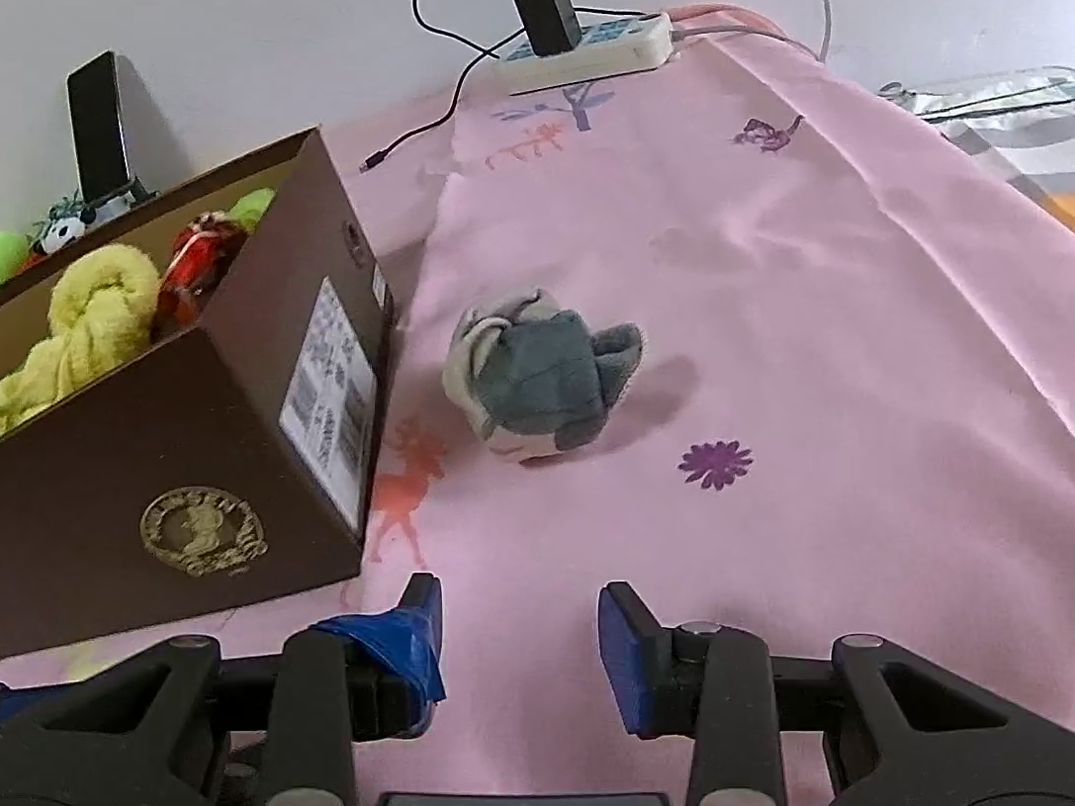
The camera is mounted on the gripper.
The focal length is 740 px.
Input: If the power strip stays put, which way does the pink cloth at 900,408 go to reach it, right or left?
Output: left
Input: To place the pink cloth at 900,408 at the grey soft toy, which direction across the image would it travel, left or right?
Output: left
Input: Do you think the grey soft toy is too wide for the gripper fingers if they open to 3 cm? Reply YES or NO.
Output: YES
